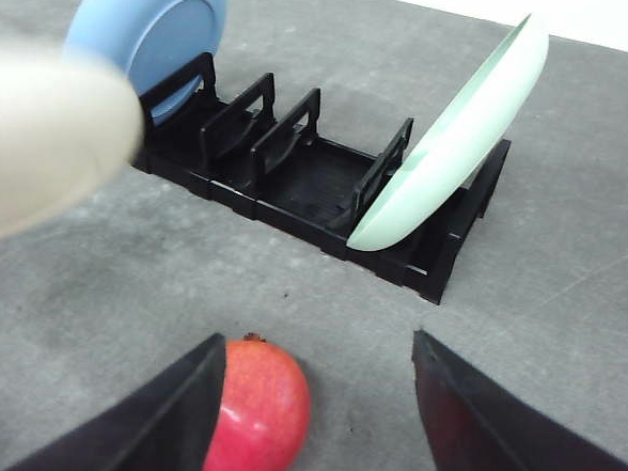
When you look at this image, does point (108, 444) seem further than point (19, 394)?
No

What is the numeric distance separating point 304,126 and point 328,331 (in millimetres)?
202

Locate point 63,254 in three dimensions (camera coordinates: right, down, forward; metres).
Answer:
(-0.207, 0.016, 0.404)

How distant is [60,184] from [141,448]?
28.1cm

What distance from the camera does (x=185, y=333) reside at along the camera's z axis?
14.02 inches

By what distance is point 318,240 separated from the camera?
403mm

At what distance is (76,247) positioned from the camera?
409 millimetres

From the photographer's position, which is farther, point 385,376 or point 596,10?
point 596,10

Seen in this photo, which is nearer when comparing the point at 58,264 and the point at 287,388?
the point at 287,388

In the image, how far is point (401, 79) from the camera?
22.59 inches

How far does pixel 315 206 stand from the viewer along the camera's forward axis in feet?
1.419

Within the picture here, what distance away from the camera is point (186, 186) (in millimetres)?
453

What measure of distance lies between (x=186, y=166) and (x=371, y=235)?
0.715 feet

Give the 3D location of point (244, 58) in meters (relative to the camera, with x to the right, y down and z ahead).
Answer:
(-0.088, -0.222, 0.607)

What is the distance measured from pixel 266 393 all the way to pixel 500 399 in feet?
0.605

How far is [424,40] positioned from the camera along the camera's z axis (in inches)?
24.89

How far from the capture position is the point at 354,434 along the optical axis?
31.0 centimetres
